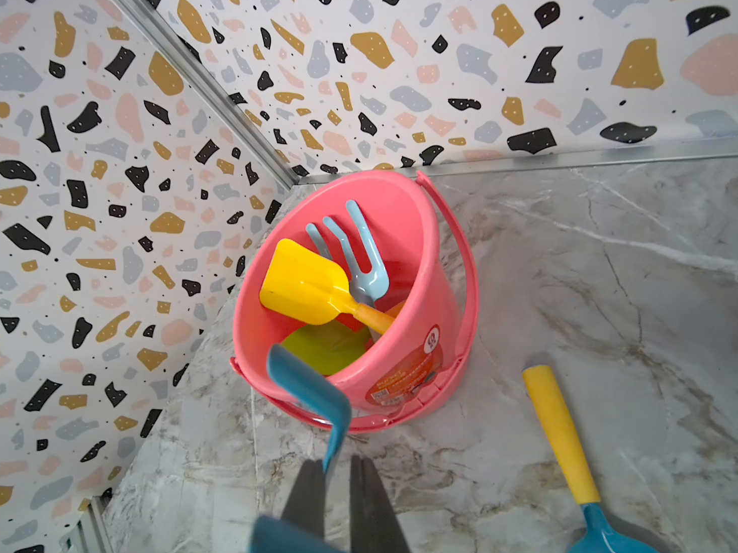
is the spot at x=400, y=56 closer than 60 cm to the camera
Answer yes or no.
Yes

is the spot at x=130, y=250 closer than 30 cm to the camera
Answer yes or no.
No

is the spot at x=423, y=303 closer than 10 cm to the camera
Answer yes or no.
No

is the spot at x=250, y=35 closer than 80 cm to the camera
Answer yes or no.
Yes

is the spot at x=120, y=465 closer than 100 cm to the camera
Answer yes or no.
Yes

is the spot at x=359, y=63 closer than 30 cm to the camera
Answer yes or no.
No

